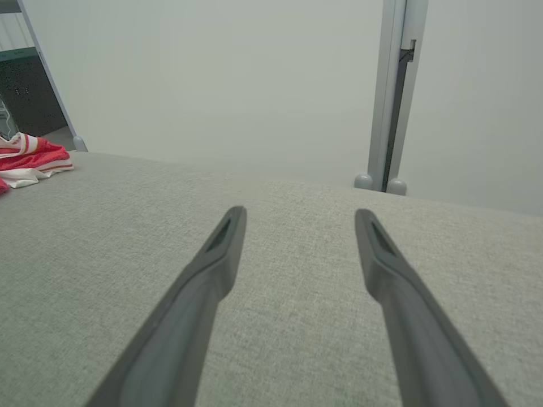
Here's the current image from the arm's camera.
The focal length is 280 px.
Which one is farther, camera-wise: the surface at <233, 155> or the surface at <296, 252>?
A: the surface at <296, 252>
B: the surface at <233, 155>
B
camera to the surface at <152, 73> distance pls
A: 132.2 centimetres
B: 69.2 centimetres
B
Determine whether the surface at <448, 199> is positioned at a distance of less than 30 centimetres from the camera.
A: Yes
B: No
B
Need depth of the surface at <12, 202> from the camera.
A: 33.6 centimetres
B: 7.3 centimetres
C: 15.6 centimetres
A
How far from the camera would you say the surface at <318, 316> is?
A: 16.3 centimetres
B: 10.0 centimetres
A
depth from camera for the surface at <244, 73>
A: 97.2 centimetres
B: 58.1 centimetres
B
